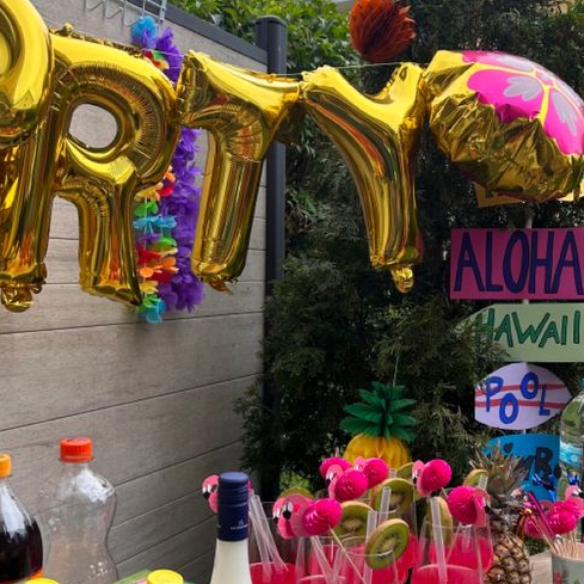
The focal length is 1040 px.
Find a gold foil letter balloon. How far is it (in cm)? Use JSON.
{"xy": [112, 160], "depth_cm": 129.9}
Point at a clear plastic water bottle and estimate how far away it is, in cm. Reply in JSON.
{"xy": [80, 559], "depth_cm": 104.8}
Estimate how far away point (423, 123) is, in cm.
157.5
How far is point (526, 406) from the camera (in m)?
1.826
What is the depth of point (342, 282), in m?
1.938
